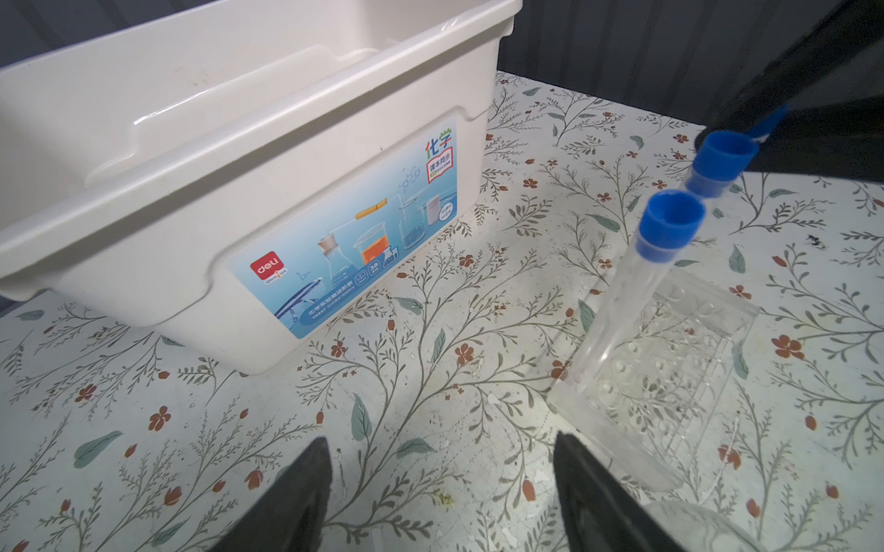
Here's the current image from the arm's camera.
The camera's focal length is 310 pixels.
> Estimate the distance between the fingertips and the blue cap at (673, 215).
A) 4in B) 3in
A
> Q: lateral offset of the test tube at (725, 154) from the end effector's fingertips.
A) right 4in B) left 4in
A
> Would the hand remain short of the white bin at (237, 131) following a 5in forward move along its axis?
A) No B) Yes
A
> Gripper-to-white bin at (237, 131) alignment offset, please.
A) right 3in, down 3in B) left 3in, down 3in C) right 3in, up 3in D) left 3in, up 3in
D
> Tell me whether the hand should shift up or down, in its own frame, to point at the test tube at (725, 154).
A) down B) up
B
